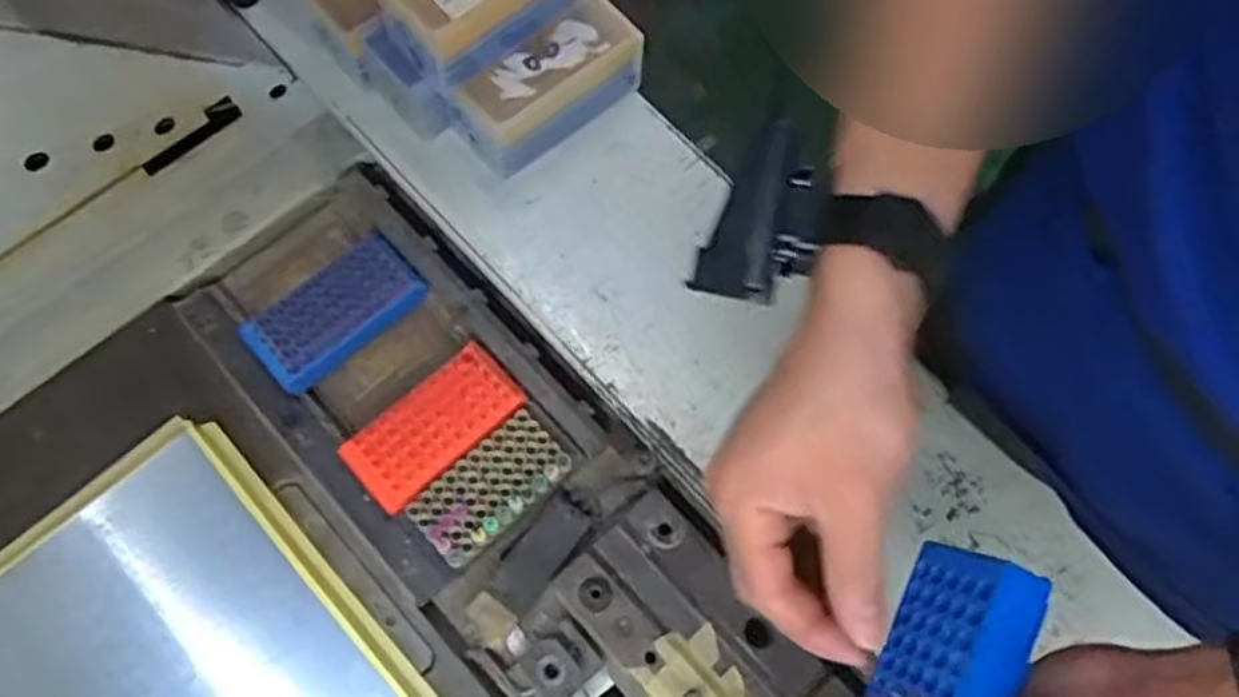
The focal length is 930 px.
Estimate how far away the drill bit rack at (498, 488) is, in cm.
59.3
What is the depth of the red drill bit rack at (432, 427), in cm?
59.9
